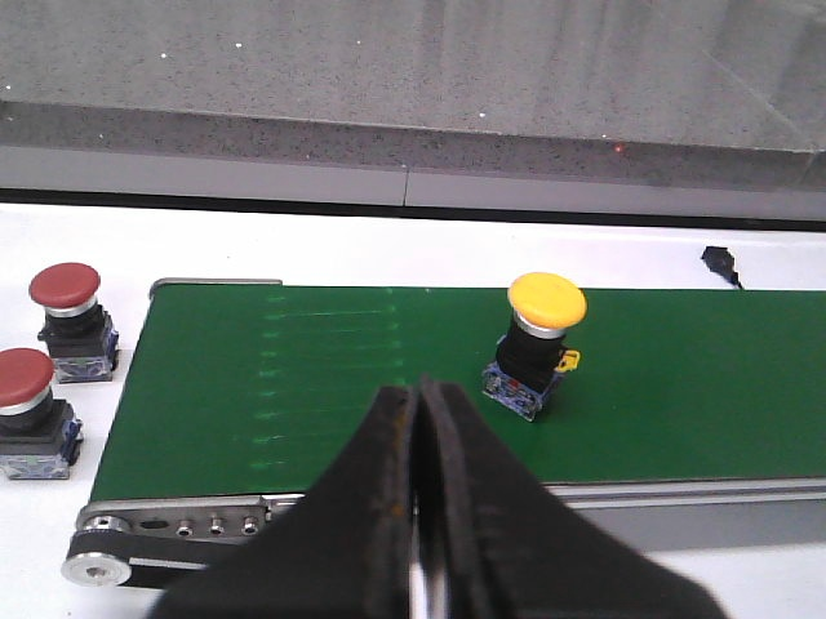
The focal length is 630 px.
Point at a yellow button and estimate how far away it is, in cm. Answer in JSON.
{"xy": [546, 299], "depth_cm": 30.5}
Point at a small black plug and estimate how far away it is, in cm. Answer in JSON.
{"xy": [718, 258], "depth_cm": 58.3}
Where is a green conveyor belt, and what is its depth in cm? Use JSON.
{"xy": [256, 379], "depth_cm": 34.3}
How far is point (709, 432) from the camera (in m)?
0.35
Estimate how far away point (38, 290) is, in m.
0.37
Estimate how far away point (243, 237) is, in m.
0.55
